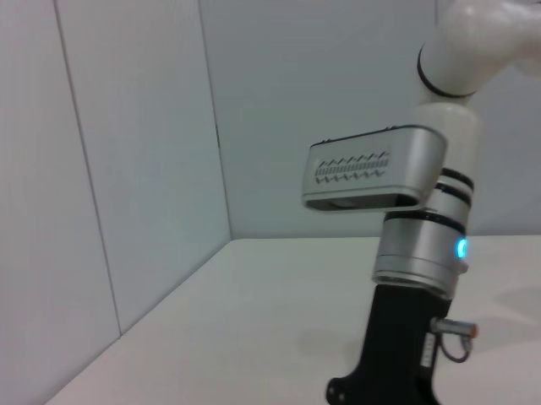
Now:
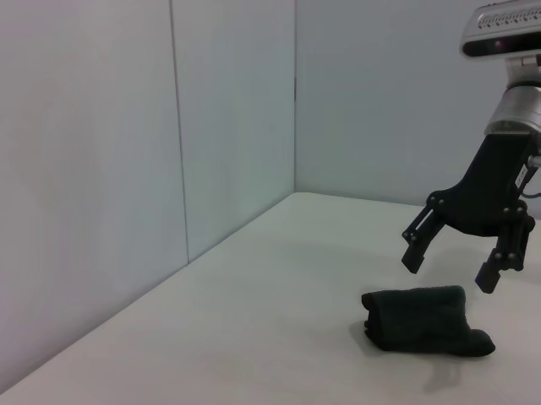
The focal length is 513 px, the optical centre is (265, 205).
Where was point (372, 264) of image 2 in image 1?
[316, 305]
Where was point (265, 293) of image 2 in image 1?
[206, 355]
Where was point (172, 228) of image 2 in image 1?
[97, 299]
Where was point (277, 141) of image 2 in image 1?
[205, 190]
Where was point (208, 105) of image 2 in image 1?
[122, 163]
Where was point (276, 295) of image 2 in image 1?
[219, 356]
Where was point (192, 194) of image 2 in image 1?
[115, 259]
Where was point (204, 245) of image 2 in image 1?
[136, 312]
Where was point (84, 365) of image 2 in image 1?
out of view
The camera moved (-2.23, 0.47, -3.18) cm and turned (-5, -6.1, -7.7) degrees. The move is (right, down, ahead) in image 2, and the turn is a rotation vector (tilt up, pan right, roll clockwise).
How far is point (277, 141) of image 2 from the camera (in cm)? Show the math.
Same point in image 1: (205, 190)
Lens distortion: small
Corrected for the turn = (205, 190) rotated by (5, 6.1, 7.7) degrees = (265, 141)
Shift in x = 265 - 277 = -12 px
Pixels from centre = 265 - 265 = 0 px
Depth = (focal length * move right - pixels from centre * move ahead) / shift = (513 * (-2.23) - 0 * (-3.18)) / (-12) = (-1143.99 - 0) / (-12) = -1143.99 / (-12) = 95.3 cm
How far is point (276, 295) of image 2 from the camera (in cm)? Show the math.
Same point in image 1: (219, 356)
Lens distortion: small
Corrected for the turn = (219, 356) rotated by (5, 6.1, 7.7) degrees = (258, 304)
Shift in x = 258 - 276 = -18 px
Pixels from centre = 258 - 265 = -7 px
Depth = (focal length * move right - pixels from centre * move ahead) / shift = (513 * (-2.23) - (-7) * (-3.18)) / (-18) = (-1143.99 - 22.26) / (-18) = -1166.25 / (-18) = 64.8 cm
